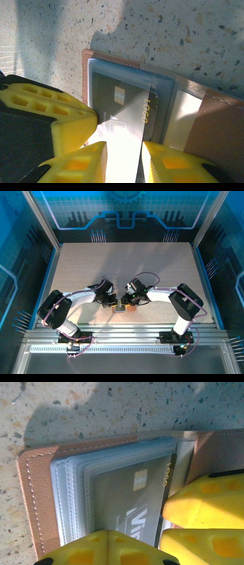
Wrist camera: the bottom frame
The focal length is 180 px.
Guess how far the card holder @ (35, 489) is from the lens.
Approximately 7.3 centimeters
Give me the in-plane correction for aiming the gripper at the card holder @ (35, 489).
Left by 3.0 centimeters; up by 3.4 centimeters
